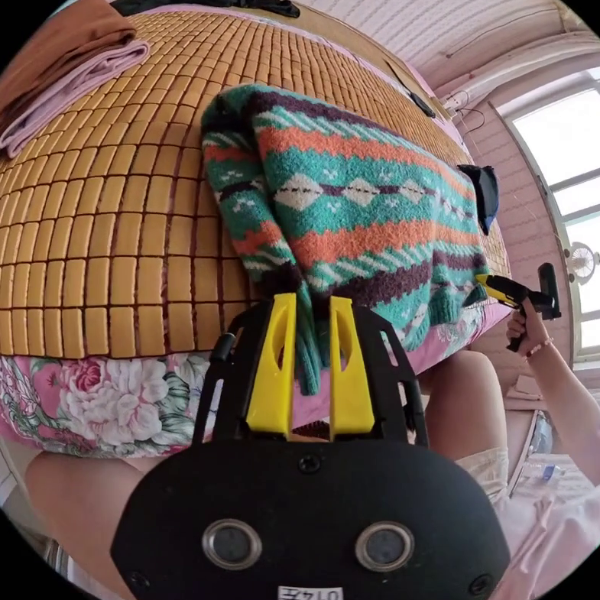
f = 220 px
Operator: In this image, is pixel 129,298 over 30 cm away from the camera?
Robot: no
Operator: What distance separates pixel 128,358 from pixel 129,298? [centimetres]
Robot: 5.1 cm
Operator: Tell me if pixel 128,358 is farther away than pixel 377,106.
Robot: no
